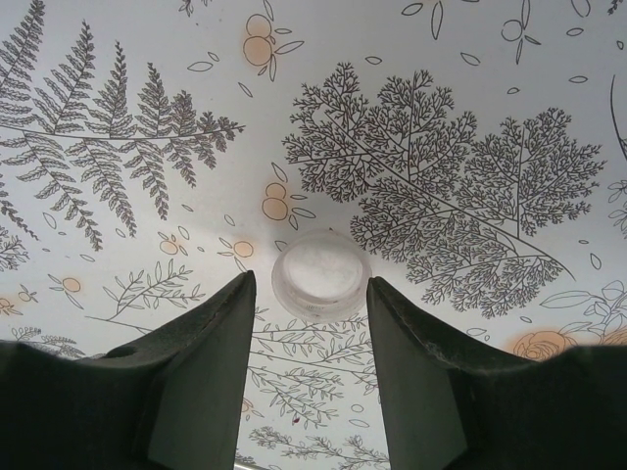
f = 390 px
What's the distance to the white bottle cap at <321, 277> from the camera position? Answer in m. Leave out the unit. 0.171
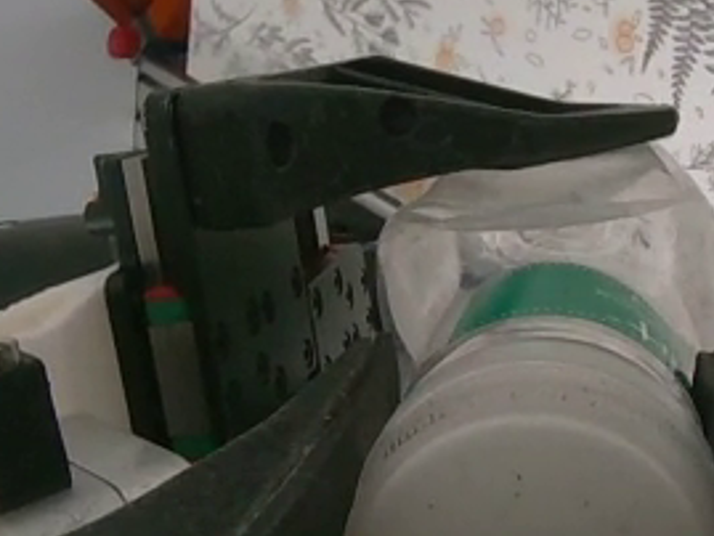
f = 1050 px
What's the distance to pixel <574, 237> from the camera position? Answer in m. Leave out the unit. 0.184
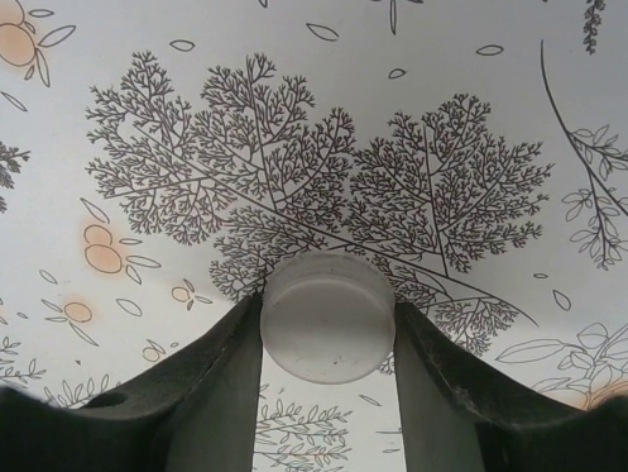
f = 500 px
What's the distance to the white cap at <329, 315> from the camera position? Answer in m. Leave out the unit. 0.135
